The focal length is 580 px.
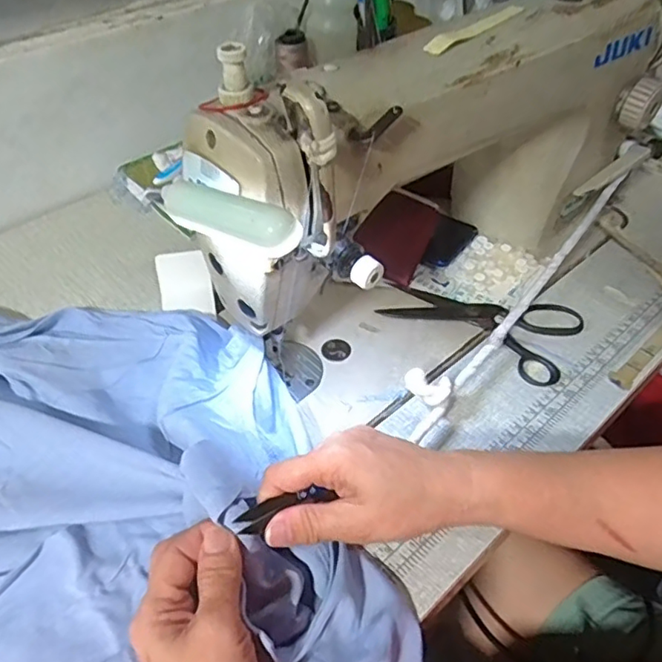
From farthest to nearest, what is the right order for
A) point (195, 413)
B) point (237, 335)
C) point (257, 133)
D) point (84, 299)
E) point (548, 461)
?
1. point (84, 299)
2. point (237, 335)
3. point (195, 413)
4. point (548, 461)
5. point (257, 133)

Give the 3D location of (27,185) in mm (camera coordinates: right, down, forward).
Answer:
(-314, -151, 595)

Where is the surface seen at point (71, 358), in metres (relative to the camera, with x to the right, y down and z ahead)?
(-0.207, 0.022, 0.458)

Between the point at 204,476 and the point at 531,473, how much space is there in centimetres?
18.9

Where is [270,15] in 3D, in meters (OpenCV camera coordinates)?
(-0.069, -0.362, 0.659)

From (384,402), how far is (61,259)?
350 millimetres

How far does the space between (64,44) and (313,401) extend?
1.359ft

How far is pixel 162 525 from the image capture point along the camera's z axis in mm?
348

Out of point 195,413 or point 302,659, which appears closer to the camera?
point 302,659

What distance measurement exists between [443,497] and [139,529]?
7.31 inches

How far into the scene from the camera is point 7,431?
0.411m

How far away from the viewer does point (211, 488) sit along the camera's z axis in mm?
315

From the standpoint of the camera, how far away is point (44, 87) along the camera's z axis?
1.799 feet

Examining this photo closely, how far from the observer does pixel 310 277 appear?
1.254 feet

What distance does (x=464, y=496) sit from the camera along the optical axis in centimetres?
32.3

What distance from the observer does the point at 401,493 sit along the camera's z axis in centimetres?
31.4

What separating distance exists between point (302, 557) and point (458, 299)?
0.280m

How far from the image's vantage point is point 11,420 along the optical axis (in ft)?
1.351

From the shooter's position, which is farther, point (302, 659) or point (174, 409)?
point (174, 409)

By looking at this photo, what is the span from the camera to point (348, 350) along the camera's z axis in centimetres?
48.4

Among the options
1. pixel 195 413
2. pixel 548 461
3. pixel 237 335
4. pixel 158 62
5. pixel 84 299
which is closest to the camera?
pixel 548 461

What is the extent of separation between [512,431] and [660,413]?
32.3 cm

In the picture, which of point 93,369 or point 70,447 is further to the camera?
point 93,369
